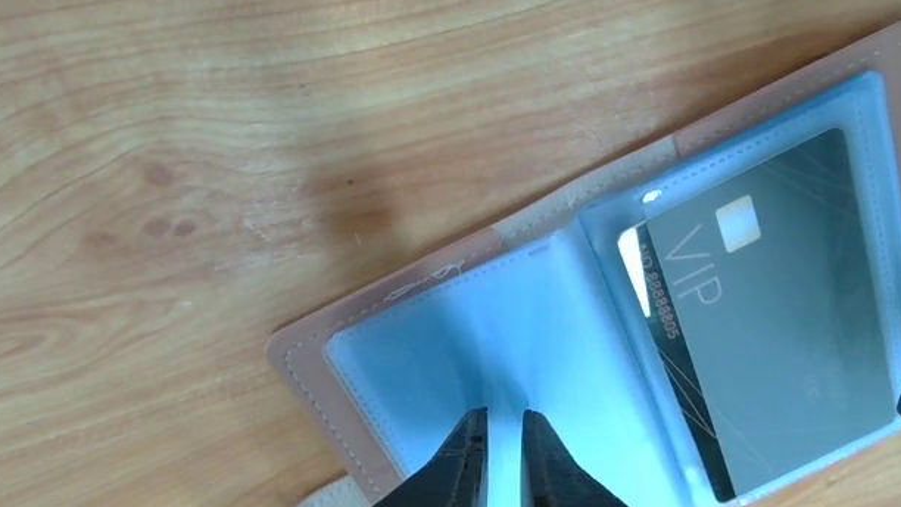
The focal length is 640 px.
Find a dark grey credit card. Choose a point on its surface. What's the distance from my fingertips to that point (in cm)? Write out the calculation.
Where the fingertips would meet: pixel (503, 423), depth ≈ 14.9 cm
Dark grey credit card: pixel (747, 261), depth ≈ 14.5 cm
Ahead = object depth − fingertip depth = 14.5 − 14.9 = -0.4 cm
Right of the fingertips ≈ 5.6 cm
Down from the fingertips ≈ -3.7 cm
Straight-line distance = √(ahead² + right² + down²) = √((-0.4)² + 5.6² + (-3.7)²) = 6.7 cm
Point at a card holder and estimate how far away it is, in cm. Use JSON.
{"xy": [776, 202], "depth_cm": 14.2}
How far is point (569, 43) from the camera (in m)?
0.13
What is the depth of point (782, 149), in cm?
13.9
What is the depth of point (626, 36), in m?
0.13
